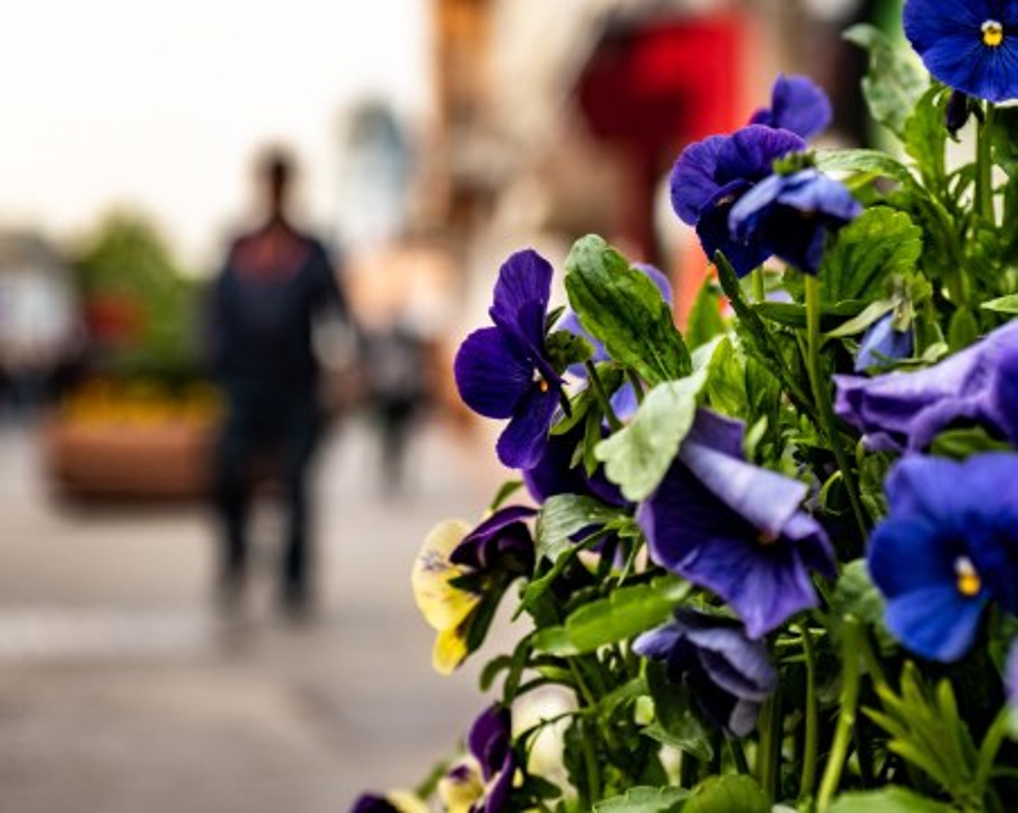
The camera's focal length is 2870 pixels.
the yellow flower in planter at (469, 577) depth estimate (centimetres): 86
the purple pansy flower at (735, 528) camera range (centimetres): 79
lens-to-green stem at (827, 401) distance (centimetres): 82
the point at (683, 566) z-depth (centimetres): 79
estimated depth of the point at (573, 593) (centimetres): 85
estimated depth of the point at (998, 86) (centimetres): 82
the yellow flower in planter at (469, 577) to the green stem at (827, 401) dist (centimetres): 12
